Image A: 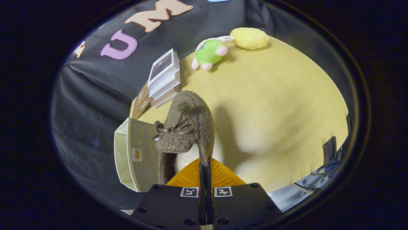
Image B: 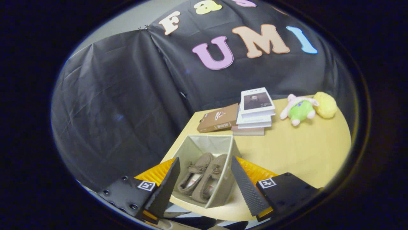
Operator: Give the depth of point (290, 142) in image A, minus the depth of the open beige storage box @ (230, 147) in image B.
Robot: -8.1 centimeters
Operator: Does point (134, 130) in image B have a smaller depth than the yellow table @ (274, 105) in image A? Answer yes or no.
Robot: No
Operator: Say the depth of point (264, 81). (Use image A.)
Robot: 27.8 centimeters
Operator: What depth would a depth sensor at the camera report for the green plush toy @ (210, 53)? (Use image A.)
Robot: 30.4 centimeters
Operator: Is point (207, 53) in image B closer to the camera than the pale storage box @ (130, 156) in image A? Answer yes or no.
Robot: No
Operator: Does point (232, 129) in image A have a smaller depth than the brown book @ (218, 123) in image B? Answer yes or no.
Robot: Yes
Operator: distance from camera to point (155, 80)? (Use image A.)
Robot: 38.5 centimeters
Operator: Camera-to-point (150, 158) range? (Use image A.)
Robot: 26.7 centimeters
